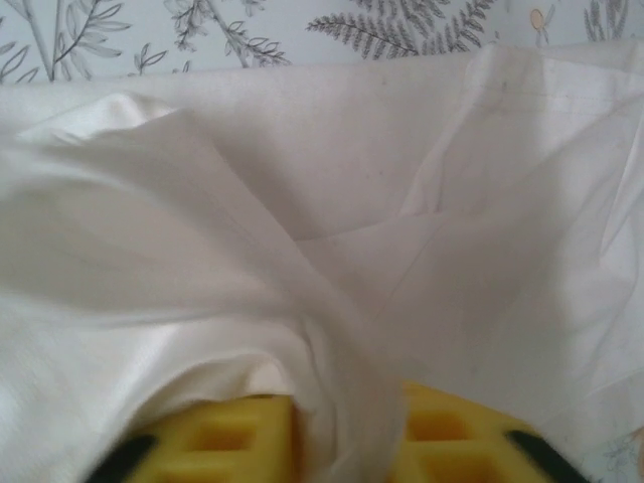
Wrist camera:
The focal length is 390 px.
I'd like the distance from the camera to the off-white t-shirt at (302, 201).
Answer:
Approximately 137 millimeters.
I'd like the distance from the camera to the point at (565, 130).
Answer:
Approximately 190 millimeters.
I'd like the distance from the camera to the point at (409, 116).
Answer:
Approximately 153 millimeters.
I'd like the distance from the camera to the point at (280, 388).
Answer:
Approximately 76 millimeters.
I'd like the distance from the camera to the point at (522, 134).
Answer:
Approximately 180 millimeters.
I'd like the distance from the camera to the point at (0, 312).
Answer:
Approximately 90 millimeters.
